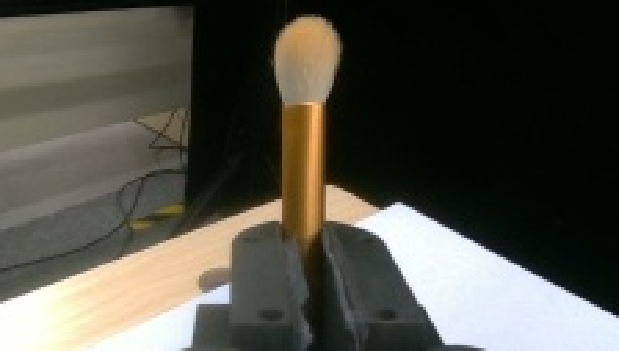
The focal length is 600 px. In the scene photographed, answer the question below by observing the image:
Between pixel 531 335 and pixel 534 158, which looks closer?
pixel 531 335

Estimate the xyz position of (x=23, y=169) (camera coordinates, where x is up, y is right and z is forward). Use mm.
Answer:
(20, -858, 1723)

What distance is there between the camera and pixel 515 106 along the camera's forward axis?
3.726ft

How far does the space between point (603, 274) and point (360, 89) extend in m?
0.61

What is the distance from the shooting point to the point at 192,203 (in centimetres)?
161.0

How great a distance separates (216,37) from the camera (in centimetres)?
137.8

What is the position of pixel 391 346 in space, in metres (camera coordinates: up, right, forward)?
(-0.021, 0.010, 0.074)

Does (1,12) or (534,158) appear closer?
(1,12)

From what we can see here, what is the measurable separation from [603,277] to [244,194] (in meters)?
0.91

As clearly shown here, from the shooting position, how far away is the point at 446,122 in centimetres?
123.8

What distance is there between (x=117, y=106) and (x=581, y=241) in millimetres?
1263

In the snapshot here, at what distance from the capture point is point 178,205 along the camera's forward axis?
1.90 meters

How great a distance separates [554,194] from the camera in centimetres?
111.0

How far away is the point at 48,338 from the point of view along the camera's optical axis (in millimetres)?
426

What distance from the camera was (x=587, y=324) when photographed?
0.55 m

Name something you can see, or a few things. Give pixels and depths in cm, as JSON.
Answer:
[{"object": "makeup brush", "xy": [302, 111], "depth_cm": 8.6}]

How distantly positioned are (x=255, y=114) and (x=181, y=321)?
3.752 ft

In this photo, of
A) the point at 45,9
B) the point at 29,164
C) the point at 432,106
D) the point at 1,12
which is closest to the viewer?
the point at 1,12
